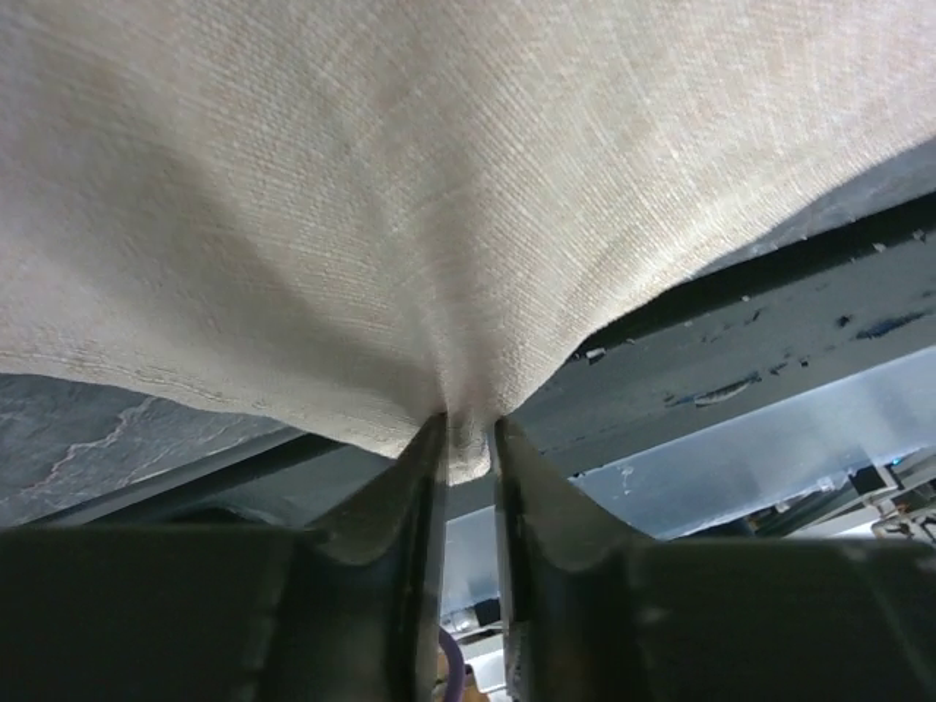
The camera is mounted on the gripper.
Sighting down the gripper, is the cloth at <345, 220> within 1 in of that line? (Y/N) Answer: N
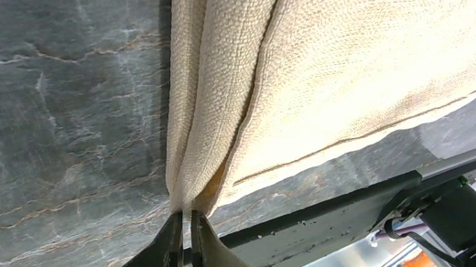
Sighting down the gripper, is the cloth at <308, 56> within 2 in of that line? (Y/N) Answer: N
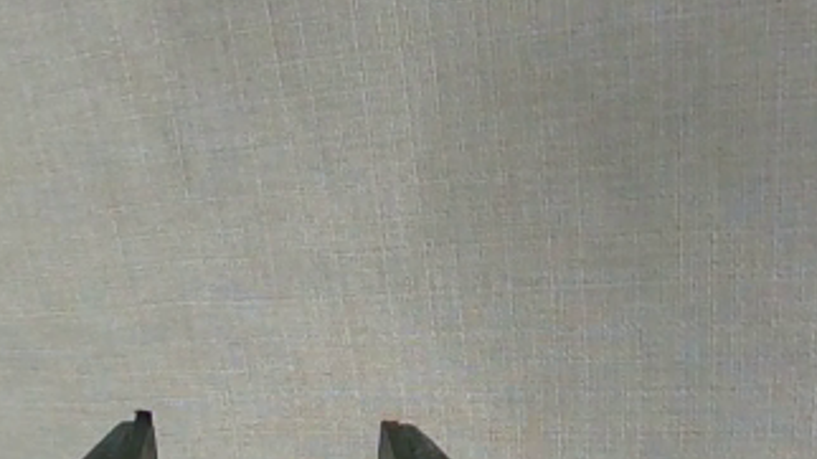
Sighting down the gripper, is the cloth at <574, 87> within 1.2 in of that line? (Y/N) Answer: N
